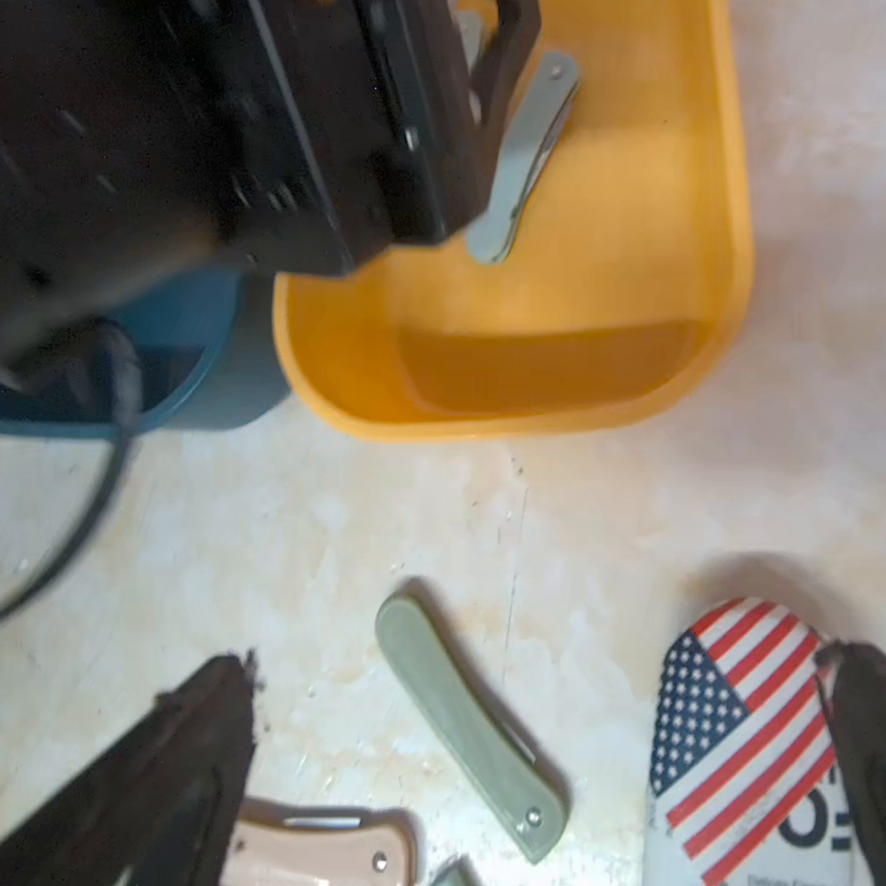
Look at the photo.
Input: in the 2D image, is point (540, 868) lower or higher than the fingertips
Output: lower
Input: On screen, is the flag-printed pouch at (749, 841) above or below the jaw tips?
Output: below
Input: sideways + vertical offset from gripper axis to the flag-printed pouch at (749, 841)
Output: right 6 centimeters / down 11 centimeters
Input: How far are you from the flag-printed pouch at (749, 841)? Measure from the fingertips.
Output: about 13 centimeters
